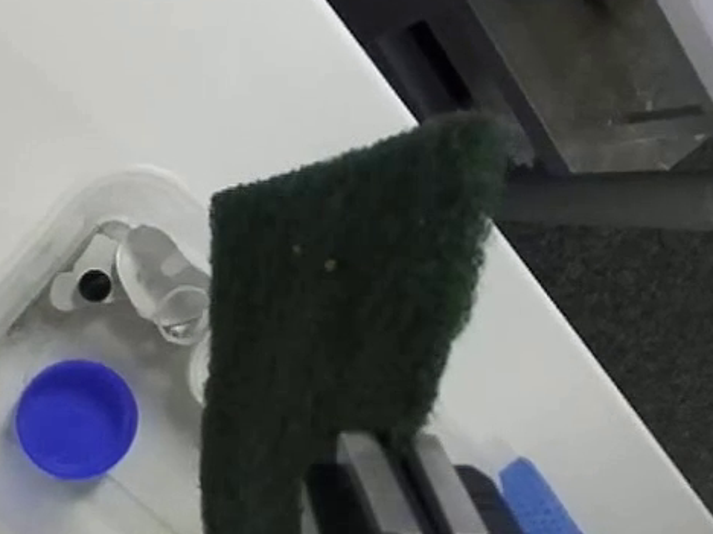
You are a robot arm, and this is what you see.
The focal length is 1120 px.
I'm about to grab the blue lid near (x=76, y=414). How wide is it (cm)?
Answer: 3.8
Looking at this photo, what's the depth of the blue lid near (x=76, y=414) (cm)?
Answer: 35.9
